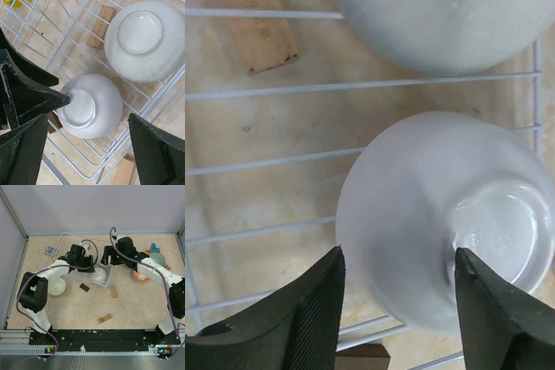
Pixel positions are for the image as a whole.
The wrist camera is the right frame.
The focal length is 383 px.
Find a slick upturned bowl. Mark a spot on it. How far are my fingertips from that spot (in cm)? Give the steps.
Where the fingertips would meet: at (400, 258), depth ≈ 14.9 cm
Slick upturned bowl: at (408, 191), depth ≈ 14.7 cm
Ahead = object depth - fingertip depth = 14.7 - 14.9 = -0.2 cm
Right of the fingertips ≈ 0.3 cm
Down from the fingertips ≈ -2.6 cm
Total distance = √(ahead² + right² + down²) = √((-0.2)² + 0.3² + (-2.6)²) = 2.6 cm
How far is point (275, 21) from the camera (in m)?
0.166
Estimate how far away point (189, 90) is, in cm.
17.2
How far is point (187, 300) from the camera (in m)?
0.191
